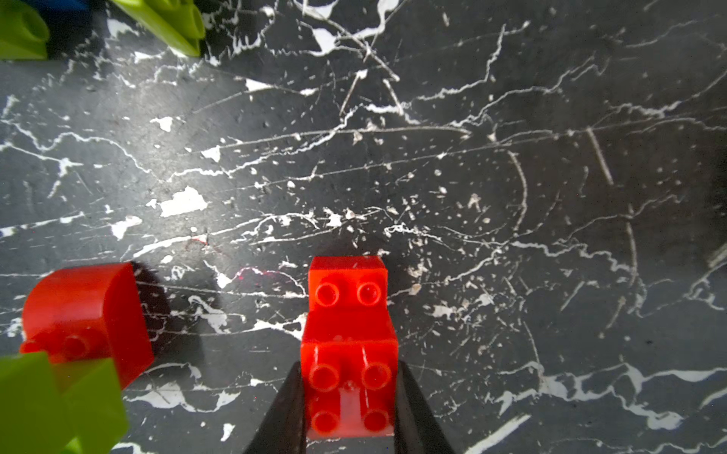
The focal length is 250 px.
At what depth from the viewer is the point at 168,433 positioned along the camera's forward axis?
133mm

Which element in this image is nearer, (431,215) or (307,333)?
(307,333)

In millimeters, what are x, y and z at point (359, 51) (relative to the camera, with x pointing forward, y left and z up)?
(105, -3, 69)

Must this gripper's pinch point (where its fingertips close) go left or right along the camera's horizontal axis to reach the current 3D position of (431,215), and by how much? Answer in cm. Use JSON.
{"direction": "right", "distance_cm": 3.6}

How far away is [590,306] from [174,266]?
0.205 meters

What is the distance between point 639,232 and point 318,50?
170mm

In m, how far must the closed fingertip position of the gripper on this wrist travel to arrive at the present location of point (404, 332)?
0.041

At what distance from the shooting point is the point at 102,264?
0.116 meters

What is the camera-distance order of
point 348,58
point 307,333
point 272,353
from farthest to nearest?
point 272,353 > point 348,58 > point 307,333

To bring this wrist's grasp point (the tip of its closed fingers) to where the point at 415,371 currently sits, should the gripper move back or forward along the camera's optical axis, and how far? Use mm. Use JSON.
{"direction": "forward", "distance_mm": 37}

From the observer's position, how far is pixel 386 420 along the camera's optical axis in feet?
0.264

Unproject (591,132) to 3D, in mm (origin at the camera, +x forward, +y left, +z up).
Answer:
(115, -108, 41)

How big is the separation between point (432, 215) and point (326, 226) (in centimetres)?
4.9

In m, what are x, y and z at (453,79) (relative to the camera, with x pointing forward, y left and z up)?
(0.109, -0.043, 0.060)

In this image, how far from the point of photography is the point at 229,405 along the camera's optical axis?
0.131 m

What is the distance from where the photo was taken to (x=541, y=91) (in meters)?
0.111

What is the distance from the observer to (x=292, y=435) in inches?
2.74

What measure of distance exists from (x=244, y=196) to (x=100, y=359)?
0.081m

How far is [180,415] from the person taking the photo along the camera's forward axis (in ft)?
0.430

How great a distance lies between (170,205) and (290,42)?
0.083 m

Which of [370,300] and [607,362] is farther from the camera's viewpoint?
[607,362]

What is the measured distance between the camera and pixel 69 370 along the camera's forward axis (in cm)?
9.4

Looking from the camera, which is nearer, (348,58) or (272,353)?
(348,58)

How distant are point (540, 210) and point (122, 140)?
0.188m

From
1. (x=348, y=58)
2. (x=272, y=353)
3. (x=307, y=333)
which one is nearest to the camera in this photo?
(x=307, y=333)

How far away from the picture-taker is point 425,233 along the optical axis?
0.393ft

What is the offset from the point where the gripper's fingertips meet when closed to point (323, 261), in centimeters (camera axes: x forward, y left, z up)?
(1.4, 1.3, 3.8)
